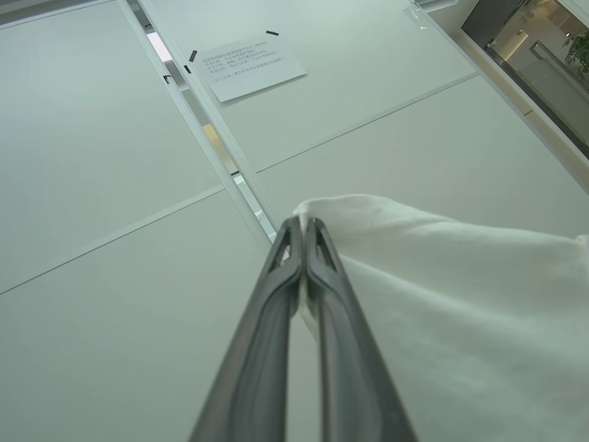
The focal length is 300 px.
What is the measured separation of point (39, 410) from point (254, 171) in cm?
55.8

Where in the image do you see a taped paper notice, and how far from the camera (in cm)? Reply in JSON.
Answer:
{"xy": [246, 66], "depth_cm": 73.4}

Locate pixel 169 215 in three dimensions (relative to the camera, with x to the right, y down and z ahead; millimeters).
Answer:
(-247, -11, 590)

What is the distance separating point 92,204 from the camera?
1.862 feet

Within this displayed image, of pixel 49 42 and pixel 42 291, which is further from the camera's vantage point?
pixel 49 42

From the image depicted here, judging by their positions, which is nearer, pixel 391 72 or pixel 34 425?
pixel 34 425

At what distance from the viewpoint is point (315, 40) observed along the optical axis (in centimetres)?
80.7

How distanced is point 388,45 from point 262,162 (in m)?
0.544

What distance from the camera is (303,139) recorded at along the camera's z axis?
2.300 ft

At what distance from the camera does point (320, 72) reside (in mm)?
772

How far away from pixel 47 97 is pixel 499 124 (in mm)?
1126

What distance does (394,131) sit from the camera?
75.4 cm

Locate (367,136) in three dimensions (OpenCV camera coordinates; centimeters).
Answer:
(17.9, -20.8, 73.4)

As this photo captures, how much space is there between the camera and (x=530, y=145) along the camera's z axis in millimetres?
824

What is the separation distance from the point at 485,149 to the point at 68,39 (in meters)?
1.075

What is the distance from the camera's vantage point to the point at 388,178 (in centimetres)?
70.9

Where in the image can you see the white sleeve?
(453, 294)

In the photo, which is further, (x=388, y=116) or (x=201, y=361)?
(x=388, y=116)

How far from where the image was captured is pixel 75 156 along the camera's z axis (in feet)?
1.904
